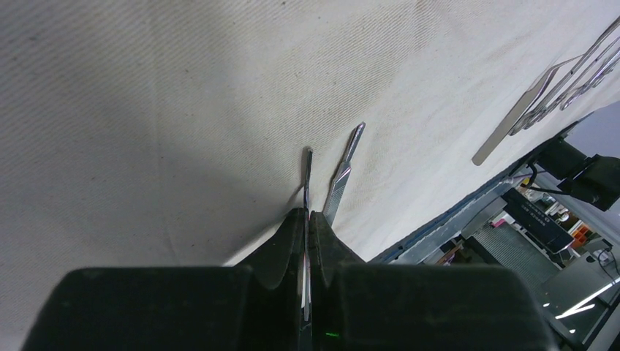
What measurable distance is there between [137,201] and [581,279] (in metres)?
1.47

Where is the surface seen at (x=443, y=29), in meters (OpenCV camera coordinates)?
(0.045, -0.050, 0.106)

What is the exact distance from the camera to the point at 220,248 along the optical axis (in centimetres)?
12.5

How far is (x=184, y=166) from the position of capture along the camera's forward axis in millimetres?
81

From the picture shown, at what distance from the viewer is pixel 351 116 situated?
0.11 meters

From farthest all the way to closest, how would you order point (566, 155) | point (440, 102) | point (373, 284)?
point (566, 155), point (440, 102), point (373, 284)

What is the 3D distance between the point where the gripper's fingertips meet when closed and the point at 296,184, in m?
0.03

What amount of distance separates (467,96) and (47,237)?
0.18m

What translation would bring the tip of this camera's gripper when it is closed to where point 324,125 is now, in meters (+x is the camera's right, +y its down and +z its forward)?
(0.008, -0.035, -0.043)

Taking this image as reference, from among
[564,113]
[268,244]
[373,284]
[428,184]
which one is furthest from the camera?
[564,113]

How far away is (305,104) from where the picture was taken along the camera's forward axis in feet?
0.30

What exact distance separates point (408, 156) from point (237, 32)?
139 millimetres

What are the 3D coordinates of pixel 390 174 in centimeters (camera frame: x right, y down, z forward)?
(4.7, -0.2, 18.5)

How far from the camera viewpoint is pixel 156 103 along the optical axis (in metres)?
0.06

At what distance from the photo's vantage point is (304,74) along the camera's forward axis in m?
0.08

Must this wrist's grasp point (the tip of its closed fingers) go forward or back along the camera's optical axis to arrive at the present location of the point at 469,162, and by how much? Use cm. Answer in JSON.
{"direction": "forward", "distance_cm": 15.2}

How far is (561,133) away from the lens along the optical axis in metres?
0.61

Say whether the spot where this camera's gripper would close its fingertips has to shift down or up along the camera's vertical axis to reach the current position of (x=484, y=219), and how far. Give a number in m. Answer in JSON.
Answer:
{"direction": "down", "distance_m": 0.104}

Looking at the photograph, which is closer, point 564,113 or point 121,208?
point 121,208

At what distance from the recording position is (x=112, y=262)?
0.09 meters

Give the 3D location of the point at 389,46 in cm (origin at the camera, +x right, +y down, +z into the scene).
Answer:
(2.4, -4.0, 9.6)

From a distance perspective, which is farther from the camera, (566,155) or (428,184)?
(566,155)

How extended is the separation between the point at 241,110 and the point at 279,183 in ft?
0.14

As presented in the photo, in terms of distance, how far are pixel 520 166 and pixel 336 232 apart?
0.54m

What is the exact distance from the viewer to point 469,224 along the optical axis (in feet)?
3.26

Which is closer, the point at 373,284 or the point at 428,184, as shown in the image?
the point at 373,284

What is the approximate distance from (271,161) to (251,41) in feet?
0.14
